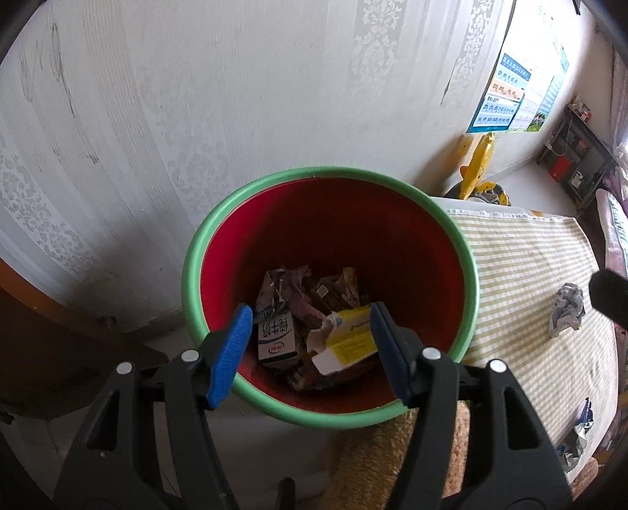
Which would the camera see as farther away: the surface at (183, 190) or the surface at (413, 305)?

The surface at (183, 190) is farther.

Which would the camera see as farther away: the surface at (150, 323) or the surface at (447, 85)?

The surface at (150, 323) is farther.

Which would the camera see as farther away: the surface at (505, 172) or the surface at (182, 128)?

The surface at (505, 172) is farther.

